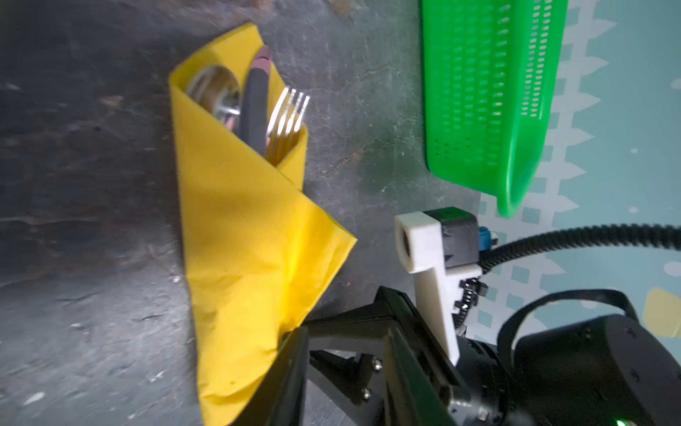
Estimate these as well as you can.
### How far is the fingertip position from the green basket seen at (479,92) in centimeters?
about 22.8 cm

